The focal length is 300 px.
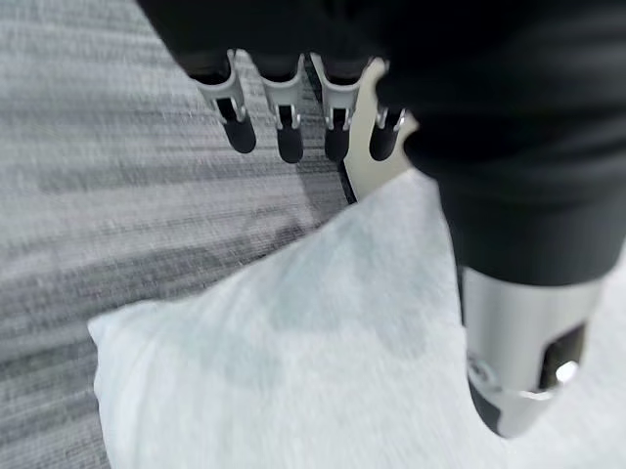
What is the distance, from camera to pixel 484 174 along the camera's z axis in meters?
0.051

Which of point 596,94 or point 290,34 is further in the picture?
point 290,34

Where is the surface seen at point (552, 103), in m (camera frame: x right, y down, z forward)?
(0.032, -0.021, 0.042)

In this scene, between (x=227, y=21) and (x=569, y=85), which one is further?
(x=227, y=21)

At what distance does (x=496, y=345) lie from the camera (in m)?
0.068

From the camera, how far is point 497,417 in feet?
0.253

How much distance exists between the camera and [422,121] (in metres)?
0.057

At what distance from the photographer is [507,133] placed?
0.047 metres

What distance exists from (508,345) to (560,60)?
0.053 meters

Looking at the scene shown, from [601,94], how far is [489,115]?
0.013 meters

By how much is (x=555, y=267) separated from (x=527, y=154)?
0.022m

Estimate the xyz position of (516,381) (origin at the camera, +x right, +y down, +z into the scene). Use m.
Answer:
(0.044, 0.029, 0.068)

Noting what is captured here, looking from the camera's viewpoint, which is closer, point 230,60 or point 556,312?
point 556,312

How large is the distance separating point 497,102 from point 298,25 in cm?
3.9

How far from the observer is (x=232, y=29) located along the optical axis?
0.064 metres

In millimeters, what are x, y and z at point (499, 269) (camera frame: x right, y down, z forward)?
(35, 3, 60)

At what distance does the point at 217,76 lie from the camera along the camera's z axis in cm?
11.6

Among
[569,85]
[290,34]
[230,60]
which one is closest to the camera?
[569,85]

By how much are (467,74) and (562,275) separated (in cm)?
3.8

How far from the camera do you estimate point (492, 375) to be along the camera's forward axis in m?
0.071

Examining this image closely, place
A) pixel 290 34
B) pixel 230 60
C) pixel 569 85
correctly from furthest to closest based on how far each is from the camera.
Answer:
pixel 230 60, pixel 290 34, pixel 569 85

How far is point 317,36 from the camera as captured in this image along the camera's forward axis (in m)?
0.060
